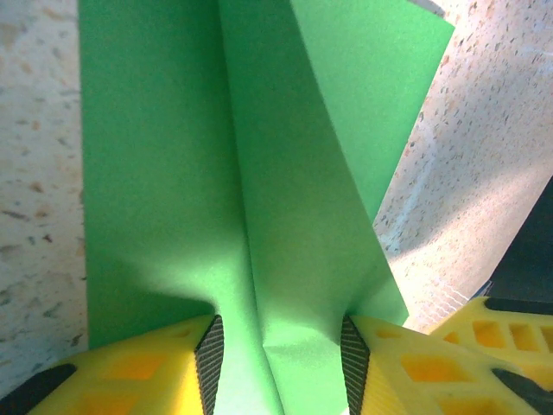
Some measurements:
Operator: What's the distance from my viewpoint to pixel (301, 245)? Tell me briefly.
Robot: About 86 millimetres from the camera.
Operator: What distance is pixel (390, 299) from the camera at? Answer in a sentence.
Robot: I'd estimate 99 millimetres.
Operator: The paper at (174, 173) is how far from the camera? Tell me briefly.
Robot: Approximately 62 millimetres.
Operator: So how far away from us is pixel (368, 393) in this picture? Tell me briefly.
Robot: Roughly 67 millimetres from the viewpoint.
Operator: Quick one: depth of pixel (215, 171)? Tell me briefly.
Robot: Roughly 69 millimetres from the viewpoint.
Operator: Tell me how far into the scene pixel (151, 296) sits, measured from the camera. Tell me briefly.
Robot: 73 millimetres from the camera.
